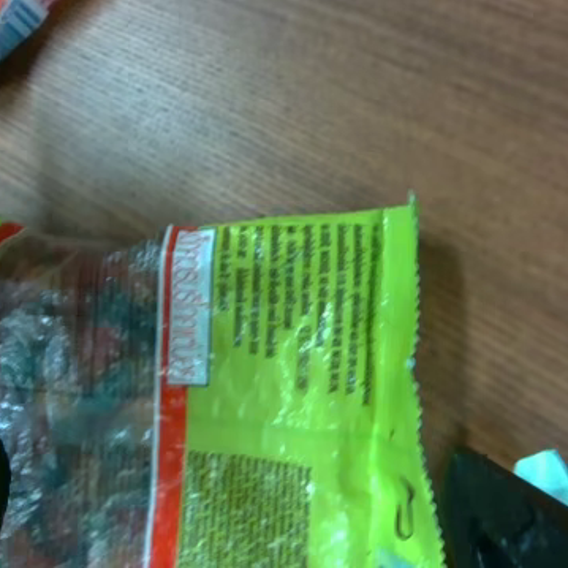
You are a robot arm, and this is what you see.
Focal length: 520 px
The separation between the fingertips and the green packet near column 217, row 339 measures 2.0 in.
